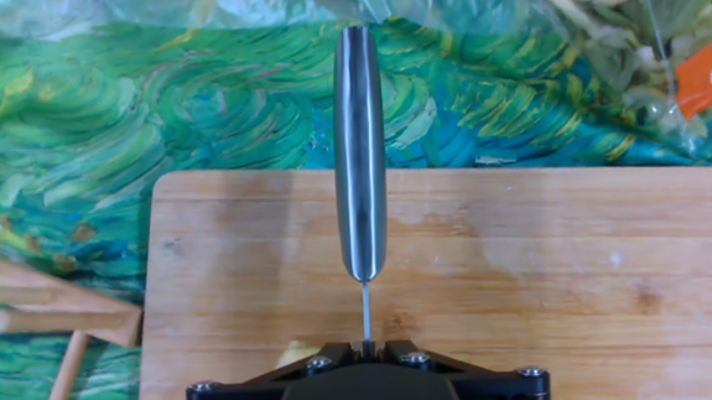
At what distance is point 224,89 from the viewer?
331mm

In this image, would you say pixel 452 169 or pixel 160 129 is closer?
pixel 452 169

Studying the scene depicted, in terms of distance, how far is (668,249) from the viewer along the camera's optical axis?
0.928 ft

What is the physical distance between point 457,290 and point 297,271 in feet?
0.283

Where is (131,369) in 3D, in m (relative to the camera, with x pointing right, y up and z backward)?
(-0.122, -0.093, -0.310)

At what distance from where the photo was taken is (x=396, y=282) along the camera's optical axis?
29.7 cm

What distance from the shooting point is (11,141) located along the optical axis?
33.8 centimetres

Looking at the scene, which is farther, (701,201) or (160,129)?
(160,129)

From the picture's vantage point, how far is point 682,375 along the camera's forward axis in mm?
275

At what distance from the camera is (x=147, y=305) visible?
1.005ft

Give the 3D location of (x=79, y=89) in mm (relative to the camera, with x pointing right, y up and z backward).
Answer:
(-164, 65, -339)

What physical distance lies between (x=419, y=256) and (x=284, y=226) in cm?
7.6

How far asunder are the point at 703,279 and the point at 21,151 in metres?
0.384

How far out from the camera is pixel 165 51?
13.34 inches

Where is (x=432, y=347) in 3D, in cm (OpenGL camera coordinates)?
(4.0, -7.7, -29.0)

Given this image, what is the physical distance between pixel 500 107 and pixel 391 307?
0.414ft

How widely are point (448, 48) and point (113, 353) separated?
0.253 m

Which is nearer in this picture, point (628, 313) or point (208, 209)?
point (628, 313)

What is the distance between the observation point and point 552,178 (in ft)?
0.966

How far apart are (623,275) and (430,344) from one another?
0.105m

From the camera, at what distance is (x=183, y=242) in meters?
0.312
